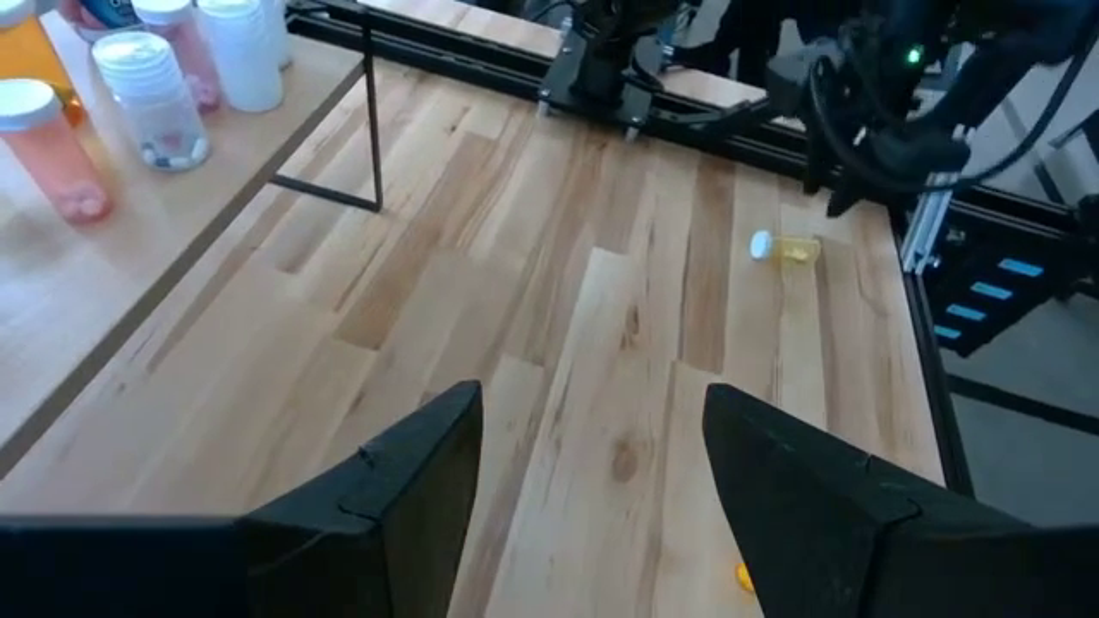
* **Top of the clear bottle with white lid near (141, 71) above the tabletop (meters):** 0.21
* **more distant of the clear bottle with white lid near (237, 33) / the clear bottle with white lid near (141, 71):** clear bottle with white lid near (237, 33)
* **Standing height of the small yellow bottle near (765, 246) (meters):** 0.02
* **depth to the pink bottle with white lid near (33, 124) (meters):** 0.23
